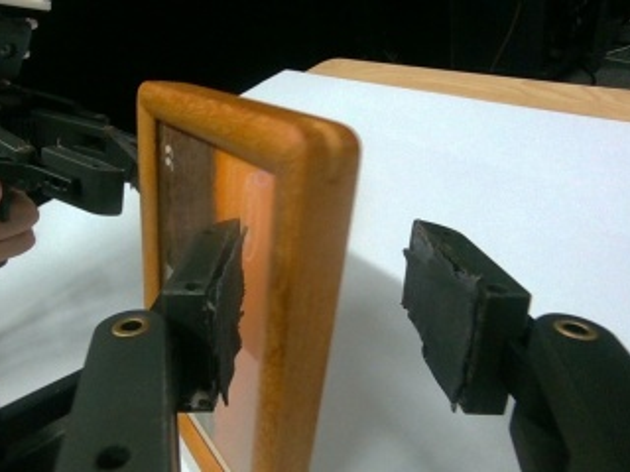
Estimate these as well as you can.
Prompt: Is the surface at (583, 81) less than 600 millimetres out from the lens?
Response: No

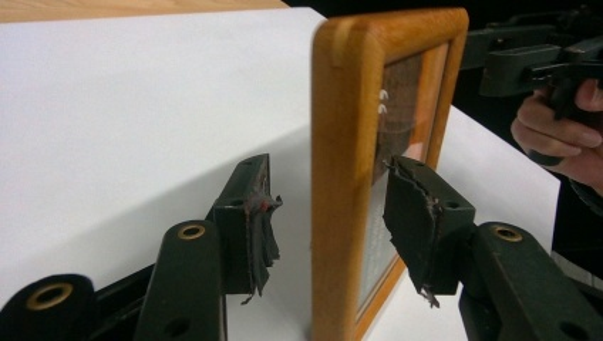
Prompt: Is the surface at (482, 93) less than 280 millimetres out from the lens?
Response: Yes

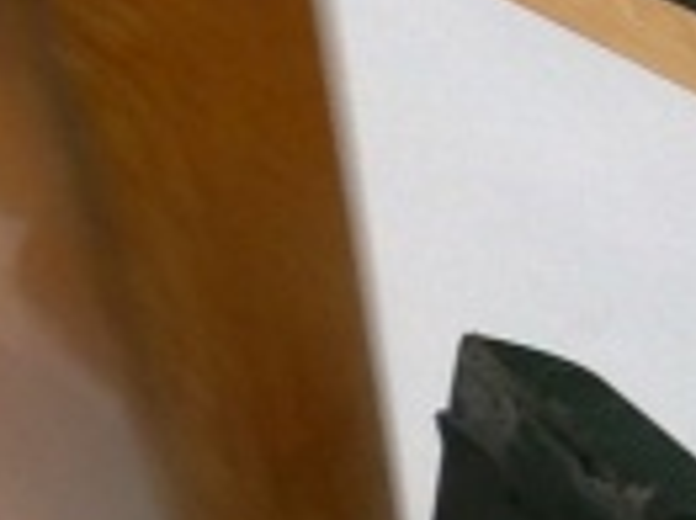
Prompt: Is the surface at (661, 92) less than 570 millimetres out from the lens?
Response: Yes

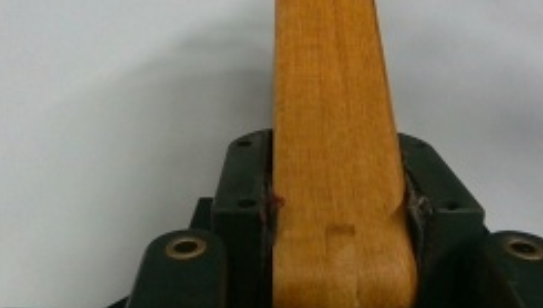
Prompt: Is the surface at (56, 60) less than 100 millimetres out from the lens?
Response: No

